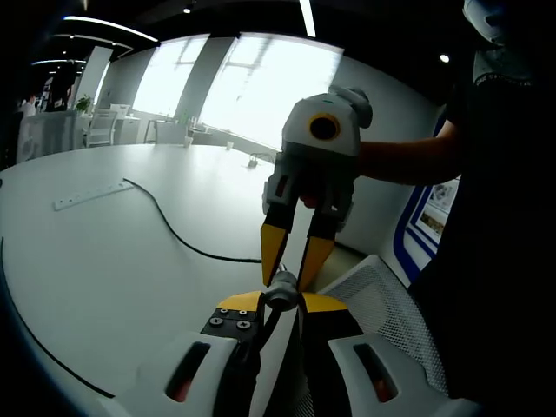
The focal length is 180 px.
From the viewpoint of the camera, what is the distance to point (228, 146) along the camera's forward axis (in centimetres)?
192.1

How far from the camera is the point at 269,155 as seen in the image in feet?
8.012

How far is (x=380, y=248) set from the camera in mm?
2285

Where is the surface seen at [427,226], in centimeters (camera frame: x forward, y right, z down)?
(140.4, 146.4, 15.4)

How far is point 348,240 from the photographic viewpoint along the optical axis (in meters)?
2.505

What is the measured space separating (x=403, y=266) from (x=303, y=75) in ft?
9.197

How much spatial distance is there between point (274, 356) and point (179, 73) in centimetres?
430.2

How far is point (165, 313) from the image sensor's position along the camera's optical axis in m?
0.197

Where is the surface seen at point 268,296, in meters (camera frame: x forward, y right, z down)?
(0.116, -0.008, 0.058)

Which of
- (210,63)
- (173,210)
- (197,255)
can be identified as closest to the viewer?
(197,255)

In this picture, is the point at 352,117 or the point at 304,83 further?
the point at 304,83

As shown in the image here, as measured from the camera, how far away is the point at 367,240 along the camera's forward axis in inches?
94.90

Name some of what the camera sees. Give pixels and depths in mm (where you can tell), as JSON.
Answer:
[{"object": "cable", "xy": [263, 337]}, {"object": "gland", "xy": [281, 291], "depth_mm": 115}]

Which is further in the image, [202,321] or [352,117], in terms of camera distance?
[202,321]

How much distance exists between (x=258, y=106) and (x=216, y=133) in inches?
30.54

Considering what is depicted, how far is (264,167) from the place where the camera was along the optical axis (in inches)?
65.43

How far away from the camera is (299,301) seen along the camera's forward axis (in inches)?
4.43

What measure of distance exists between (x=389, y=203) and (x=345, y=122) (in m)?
2.480
